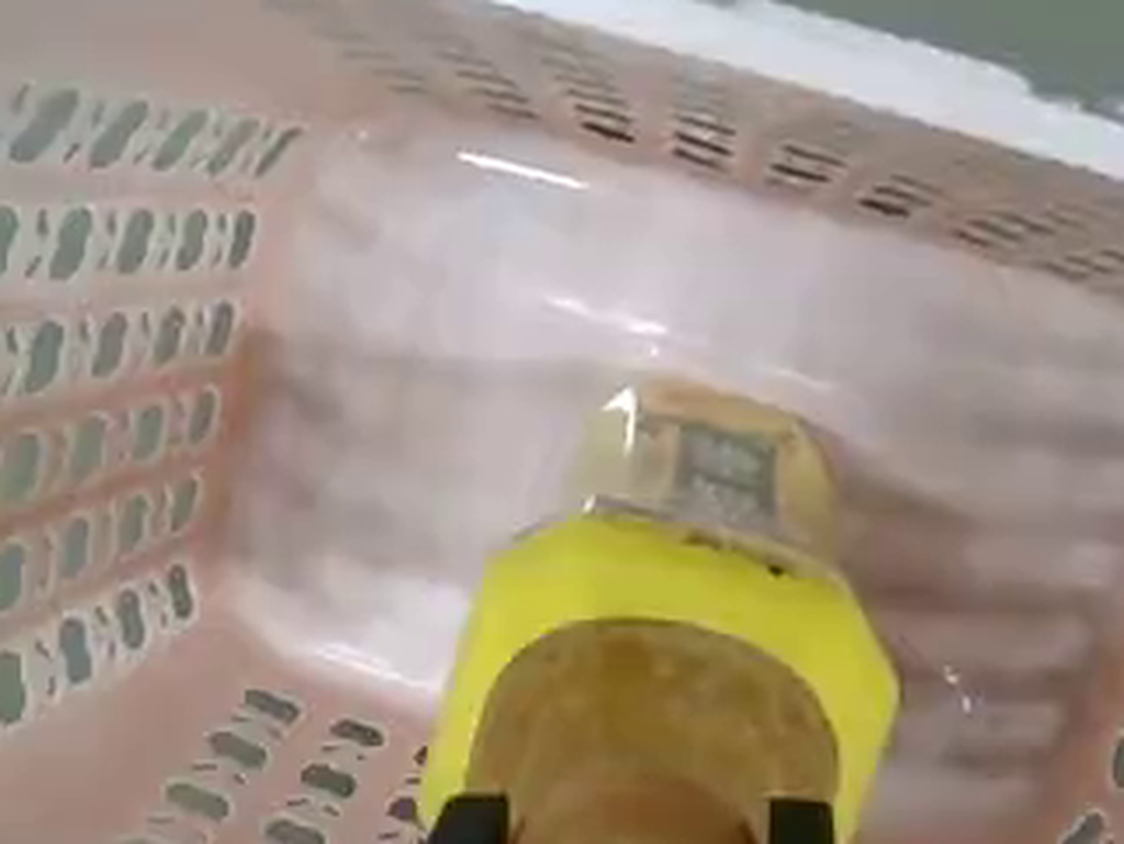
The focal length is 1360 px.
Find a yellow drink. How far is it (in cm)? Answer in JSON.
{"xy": [656, 695], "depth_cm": 16.4}
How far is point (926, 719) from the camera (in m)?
0.360
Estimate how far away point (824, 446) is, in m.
0.346
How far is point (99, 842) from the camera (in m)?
0.267
